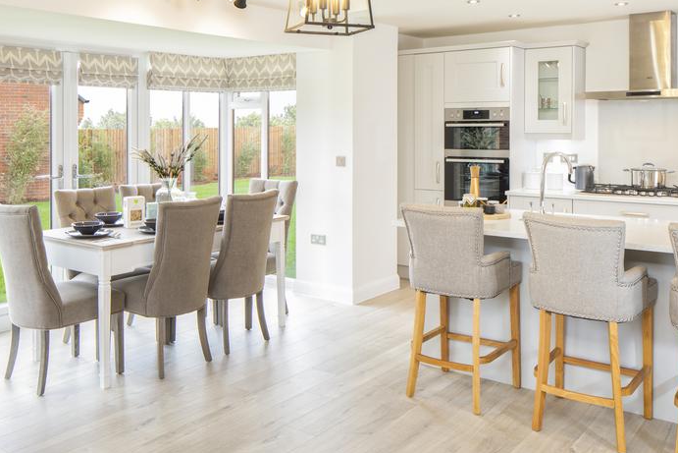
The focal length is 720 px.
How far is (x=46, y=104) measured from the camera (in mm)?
5497

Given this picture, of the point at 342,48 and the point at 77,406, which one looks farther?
the point at 342,48

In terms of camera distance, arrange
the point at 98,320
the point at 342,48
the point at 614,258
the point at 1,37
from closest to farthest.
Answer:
the point at 614,258, the point at 98,320, the point at 1,37, the point at 342,48

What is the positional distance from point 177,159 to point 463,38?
305 cm

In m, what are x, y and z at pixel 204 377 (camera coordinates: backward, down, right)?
(-4.23, 0.89, -0.79)

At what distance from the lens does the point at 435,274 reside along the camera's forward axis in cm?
381

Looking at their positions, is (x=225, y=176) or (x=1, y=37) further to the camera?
(x=225, y=176)

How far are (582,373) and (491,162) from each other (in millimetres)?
2947

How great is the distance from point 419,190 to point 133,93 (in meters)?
2.84

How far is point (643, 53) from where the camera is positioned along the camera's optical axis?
5.95 m

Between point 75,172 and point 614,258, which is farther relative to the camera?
point 75,172

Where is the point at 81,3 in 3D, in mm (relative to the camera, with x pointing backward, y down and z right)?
(-4027, -1293, -1493)

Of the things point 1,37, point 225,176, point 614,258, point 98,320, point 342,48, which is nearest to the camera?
point 614,258

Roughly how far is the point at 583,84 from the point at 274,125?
287 centimetres

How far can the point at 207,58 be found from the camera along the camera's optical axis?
676 centimetres

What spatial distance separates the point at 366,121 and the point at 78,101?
2408 millimetres

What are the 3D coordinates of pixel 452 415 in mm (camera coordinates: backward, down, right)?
(-3769, 965, 580)

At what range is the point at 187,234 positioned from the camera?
4.12 metres

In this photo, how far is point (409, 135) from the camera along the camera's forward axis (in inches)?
275

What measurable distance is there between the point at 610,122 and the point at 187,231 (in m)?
4.10

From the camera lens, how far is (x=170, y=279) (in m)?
4.14

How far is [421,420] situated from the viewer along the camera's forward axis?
3705 millimetres

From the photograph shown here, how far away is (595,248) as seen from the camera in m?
3.29
